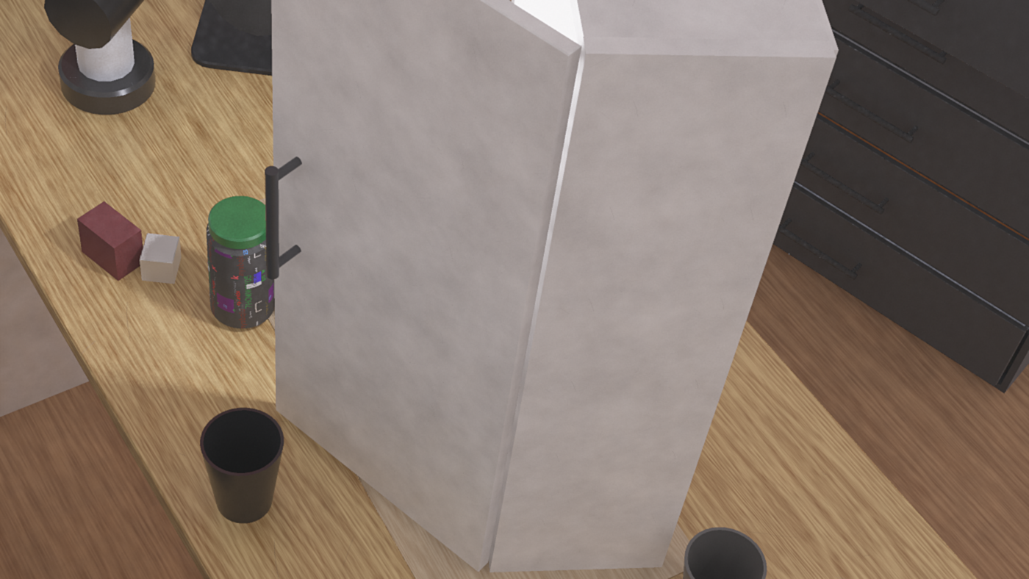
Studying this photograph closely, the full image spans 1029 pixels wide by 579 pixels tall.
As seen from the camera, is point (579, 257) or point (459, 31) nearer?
point (459, 31)

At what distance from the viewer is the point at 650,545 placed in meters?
1.494

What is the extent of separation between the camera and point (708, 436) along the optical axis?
163.4cm

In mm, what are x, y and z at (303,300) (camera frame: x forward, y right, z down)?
(1427, -187, 9)

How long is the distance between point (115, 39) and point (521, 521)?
29.37 inches

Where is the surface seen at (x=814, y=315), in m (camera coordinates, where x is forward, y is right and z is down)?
(2.810, 0.523, 0.046)

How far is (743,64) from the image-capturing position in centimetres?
103.7

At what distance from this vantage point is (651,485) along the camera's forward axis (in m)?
1.414

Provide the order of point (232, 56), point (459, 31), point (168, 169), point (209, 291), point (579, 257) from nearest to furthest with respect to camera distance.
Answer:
point (459, 31) → point (579, 257) → point (209, 291) → point (168, 169) → point (232, 56)

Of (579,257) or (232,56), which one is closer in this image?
(579,257)

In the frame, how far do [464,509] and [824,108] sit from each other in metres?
1.399

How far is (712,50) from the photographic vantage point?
3.385 ft

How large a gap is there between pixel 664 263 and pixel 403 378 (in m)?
0.306

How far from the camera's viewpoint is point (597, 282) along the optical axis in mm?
1192

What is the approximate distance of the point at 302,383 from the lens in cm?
152.2

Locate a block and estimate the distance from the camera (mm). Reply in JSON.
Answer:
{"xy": [160, 258], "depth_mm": 1665}

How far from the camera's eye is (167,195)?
5.804ft

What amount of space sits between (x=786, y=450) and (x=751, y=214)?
54.1 centimetres

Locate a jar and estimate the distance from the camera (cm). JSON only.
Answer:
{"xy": [239, 263], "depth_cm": 157.3}
